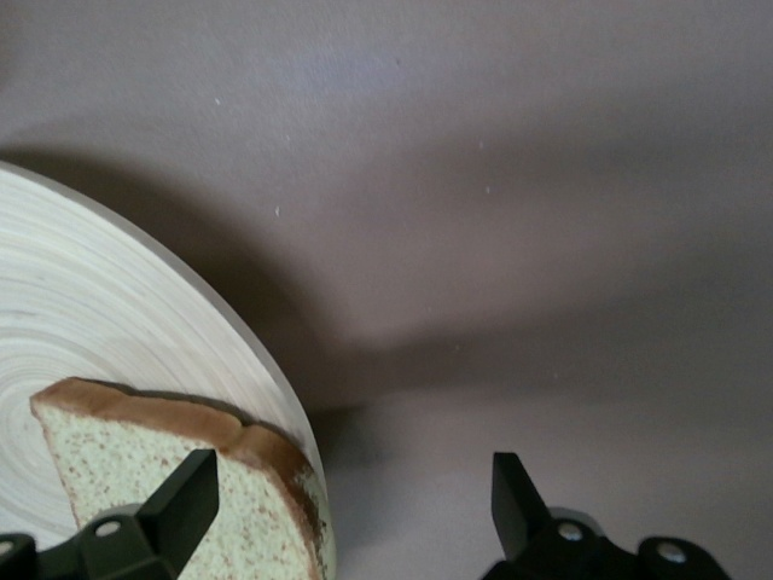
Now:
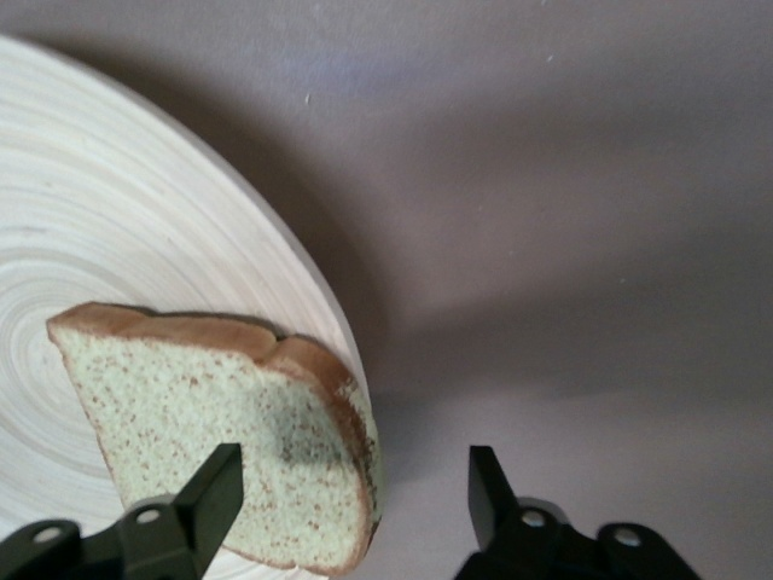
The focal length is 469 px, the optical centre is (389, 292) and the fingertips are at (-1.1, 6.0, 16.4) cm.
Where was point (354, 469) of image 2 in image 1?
[305, 550]
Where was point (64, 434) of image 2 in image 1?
[39, 495]
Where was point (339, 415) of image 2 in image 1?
[293, 502]
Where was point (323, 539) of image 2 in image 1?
out of view
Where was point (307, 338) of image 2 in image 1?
[269, 426]
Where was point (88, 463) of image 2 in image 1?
[60, 523]
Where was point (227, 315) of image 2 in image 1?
[199, 398]
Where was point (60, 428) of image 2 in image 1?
[36, 489]
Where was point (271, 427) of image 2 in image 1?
[232, 508]
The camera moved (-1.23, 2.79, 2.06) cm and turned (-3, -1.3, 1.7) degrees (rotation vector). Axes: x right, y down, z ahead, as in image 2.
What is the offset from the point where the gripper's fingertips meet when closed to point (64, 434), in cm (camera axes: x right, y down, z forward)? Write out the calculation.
Same point in image 1: (39, 495)
Lens distortion: small
With the camera's turn undone = (39, 495) rotated by (3, 1.3, -1.7) degrees = (68, 473)
Disparity in y = 473 - 434 = 39 px
Pixels from centre = 473 - 292 = 181 px
Depth = (focal length * move down - pixels from centre * move ahead) / disparity = (469 * 2.79 - 181 * 2.06) / 39 = (1308.51 - 372.86) / 39 = 935.65 / 39 = 24.0 cm
Right of the camera ≈ -16.9 cm
Down from the camera ≈ 7.4 cm
From the fingertips = (right, down, depth) - fingertips = (-16.9, 7.4, 24.0) - (-1.1, 6.0, 16.4) = (-15.8, 1.4, 7.6) cm
Would closing now pinch that exact spot? no
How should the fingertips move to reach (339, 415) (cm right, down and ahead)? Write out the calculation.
Same point in image 1: (293, 502)
Lens distortion: small
With the camera's turn undone = (293, 502) rotated by (3, 1.3, -1.7) degrees = (312, 475)
Disparity in y = 475 - 415 = 60 px
Pixels from centre = 475 - 292 = 183 px
Depth = (focal length * move down - pixels from centre * move ahead) / disparity = (469 * 2.79 - 183 * 2.06) / 60 = (1308.51 - 376.98) / 60 = 931.53 / 60 = 15.5 cm
Right of the camera = (x - centre x) * depth / focal length = (339 - 389) * 15.5 / 469 = -1.7 cm
Down from the camera = (y - centre y) * depth / focal length = (415 - 292) * 15.5 / 469 = 4.1 cm
From the fingertips = (right, down, depth) - fingertips = (-1.7, 4.1, 15.5) - (-1.1, 6.0, 16.4) = (-0.6, -1.9, -0.9) cm
Would closing now pinch that exact spot? no
